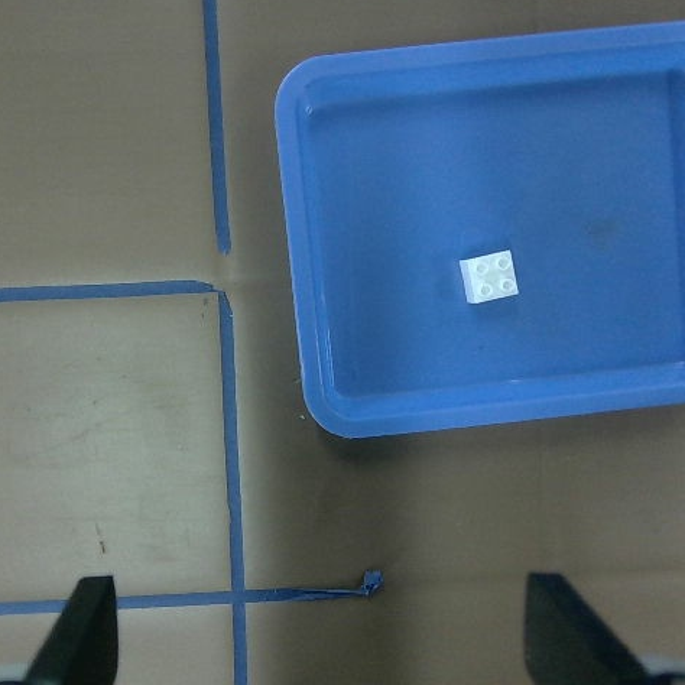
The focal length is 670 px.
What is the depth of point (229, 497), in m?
0.512
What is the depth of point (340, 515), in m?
0.515
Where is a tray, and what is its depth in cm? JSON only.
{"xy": [529, 178], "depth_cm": 49.7}
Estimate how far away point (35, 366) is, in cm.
50.1
